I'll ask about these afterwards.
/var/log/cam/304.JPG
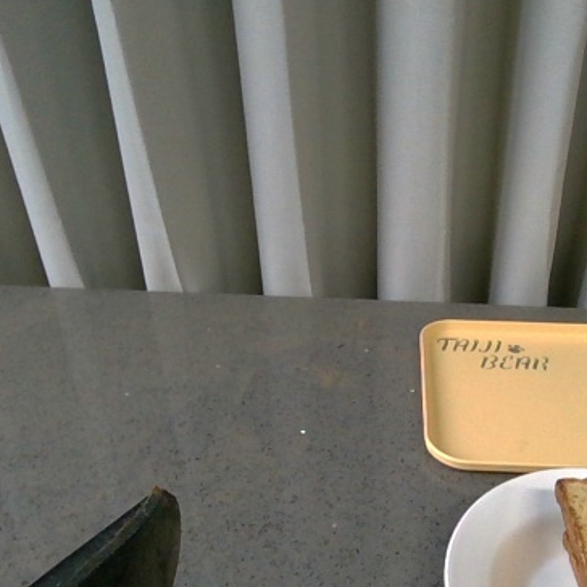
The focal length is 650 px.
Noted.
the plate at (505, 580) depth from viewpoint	0.382 m
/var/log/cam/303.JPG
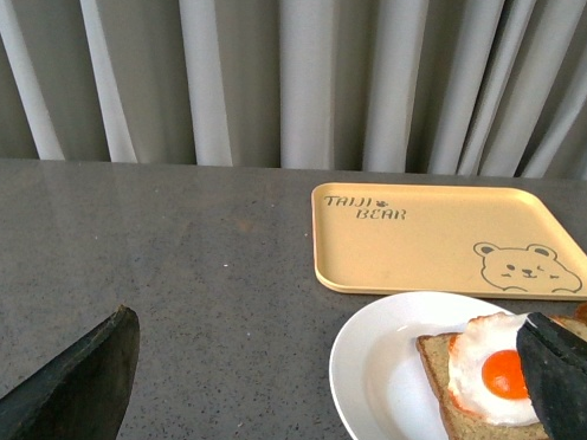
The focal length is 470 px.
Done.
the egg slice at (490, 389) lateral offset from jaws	0.135 m right
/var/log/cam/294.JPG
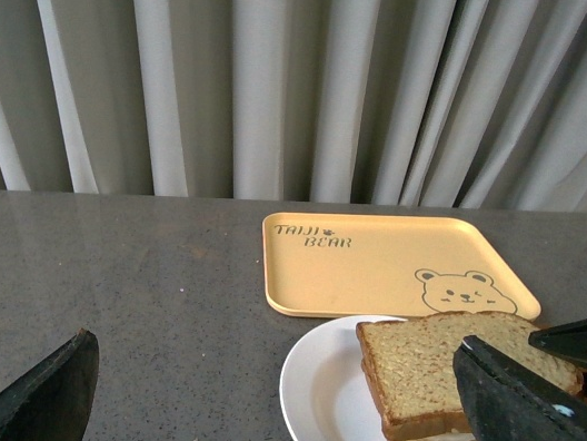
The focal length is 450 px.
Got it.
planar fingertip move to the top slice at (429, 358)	0.145 m right, then 0.173 m down
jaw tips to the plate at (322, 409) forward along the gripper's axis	0.177 m
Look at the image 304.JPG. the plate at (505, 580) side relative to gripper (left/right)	right
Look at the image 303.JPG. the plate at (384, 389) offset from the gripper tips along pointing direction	0.185 m
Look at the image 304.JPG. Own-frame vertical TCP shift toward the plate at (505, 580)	down
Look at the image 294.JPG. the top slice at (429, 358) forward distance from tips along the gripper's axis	0.180 m
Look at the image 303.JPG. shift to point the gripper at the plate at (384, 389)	0.073 m right, then 0.235 m down
